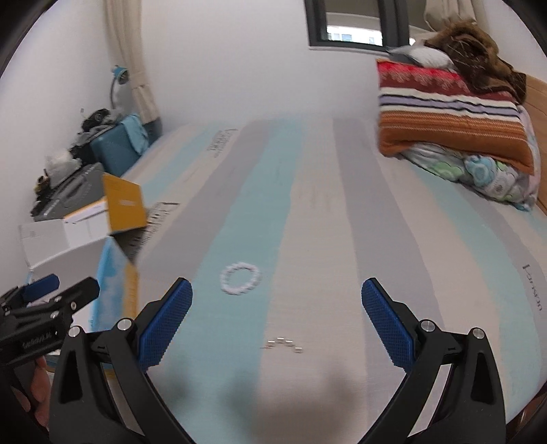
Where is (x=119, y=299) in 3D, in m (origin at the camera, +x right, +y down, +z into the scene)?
(-0.271, 0.130, 0.265)

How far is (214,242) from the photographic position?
1.456 ft

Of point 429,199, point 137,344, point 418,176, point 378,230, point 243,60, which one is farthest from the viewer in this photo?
point 243,60

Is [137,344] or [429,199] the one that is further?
[429,199]

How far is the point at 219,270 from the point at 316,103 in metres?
0.99

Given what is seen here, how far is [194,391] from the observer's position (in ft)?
0.69

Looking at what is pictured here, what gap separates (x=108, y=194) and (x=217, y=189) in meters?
0.35

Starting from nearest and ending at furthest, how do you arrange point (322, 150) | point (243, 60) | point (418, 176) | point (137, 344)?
point (137, 344)
point (418, 176)
point (322, 150)
point (243, 60)

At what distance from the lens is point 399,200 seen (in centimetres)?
51.0

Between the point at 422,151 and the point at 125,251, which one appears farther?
the point at 422,151

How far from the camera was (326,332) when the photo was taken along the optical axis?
0.27 meters

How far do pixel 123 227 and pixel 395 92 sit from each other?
96.1cm

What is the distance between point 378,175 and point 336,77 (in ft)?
2.12

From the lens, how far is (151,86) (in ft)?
3.06

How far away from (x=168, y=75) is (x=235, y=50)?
437 millimetres

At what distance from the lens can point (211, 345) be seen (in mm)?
267

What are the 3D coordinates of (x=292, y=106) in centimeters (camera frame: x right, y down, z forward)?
(7.4, -62.3, 100.7)

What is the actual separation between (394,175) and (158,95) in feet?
4.45

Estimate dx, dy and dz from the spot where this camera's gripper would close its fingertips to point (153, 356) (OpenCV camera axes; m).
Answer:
(-0.050, 0.015, -0.070)

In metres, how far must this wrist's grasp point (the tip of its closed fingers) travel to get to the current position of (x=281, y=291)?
0.22

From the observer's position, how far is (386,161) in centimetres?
69.4

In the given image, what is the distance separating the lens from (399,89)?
0.59m

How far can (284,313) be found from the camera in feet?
1.00

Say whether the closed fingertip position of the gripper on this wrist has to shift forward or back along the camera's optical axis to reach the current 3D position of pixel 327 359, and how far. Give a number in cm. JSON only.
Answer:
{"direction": "forward", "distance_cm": 11.3}

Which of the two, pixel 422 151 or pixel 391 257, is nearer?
pixel 391 257

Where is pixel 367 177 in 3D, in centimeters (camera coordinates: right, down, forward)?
(27.6, -14.1, 60.9)

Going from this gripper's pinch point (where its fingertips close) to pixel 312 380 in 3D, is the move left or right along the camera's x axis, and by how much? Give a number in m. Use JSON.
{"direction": "right", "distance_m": 0.043}
